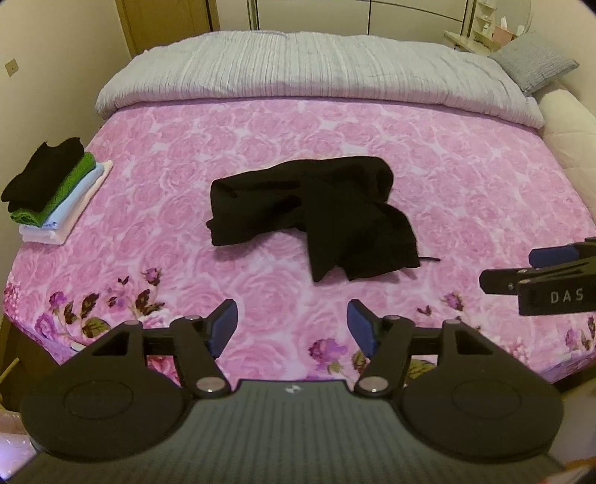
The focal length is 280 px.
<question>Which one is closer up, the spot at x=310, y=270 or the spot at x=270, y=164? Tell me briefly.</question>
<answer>Closer: the spot at x=310, y=270</answer>
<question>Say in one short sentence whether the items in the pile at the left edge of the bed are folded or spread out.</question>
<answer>The items in the pile are folded.</answer>
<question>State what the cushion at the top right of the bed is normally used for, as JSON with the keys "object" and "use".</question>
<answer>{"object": "cushion", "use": "resting or supporting the head or back"}</answer>
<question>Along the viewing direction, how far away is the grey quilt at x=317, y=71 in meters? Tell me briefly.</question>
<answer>I'd estimate 0.879 metres.</answer>
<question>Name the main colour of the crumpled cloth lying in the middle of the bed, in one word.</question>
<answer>Black</answer>
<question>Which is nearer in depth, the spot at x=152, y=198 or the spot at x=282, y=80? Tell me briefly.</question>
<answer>the spot at x=152, y=198</answer>
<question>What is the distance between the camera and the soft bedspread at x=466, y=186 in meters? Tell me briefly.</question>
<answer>The soft bedspread at x=466, y=186 sits about 0.641 metres away.</answer>
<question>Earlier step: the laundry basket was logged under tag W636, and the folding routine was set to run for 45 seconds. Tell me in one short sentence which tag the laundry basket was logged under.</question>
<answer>The laundry basket was logged under tag W636.</answer>
